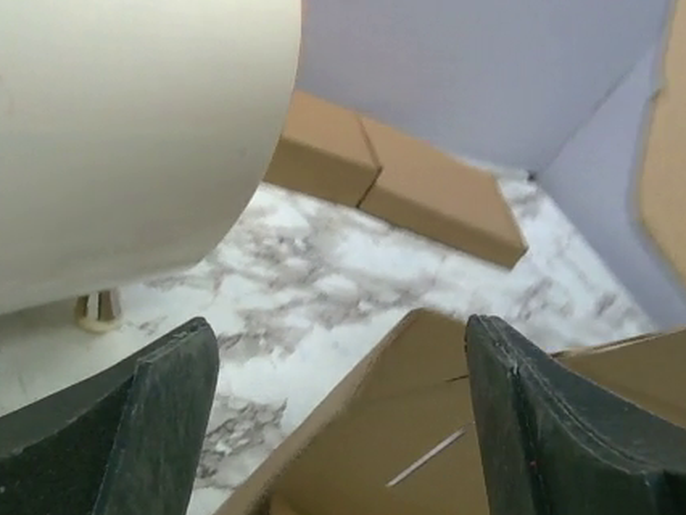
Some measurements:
[request] Estimate the distance that separates the point at x=306, y=201 and the point at x=248, y=84. In mm, please.
[reply] 328 millimetres
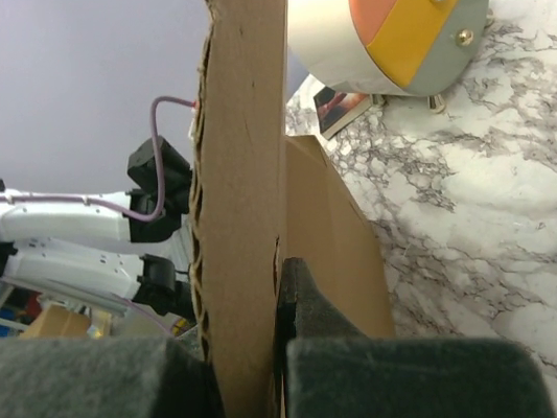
[request] Estimate the distance that separates the point at x=414, y=53 and the point at x=133, y=270. In mm, please.
[reply] 555 millimetres
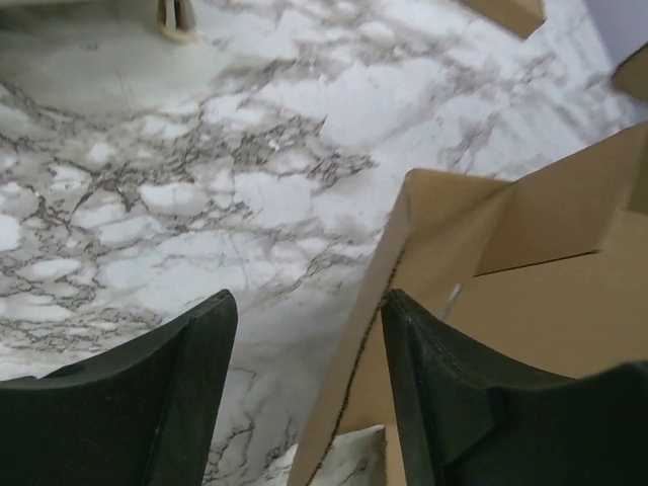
[request] Estimate the distance that separates the point at x=56, y=86 and the point at x=366, y=205. In mm, please.
[reply] 216 millimetres
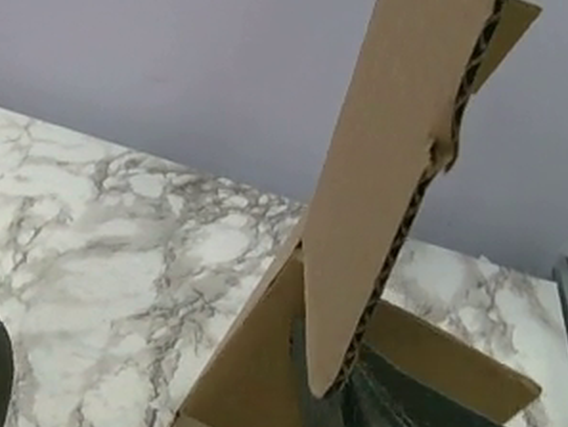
[request] Estimate the distance that separates the point at x=475, y=182 and the point at x=249, y=368. In mm, please.
[reply] 705 millimetres
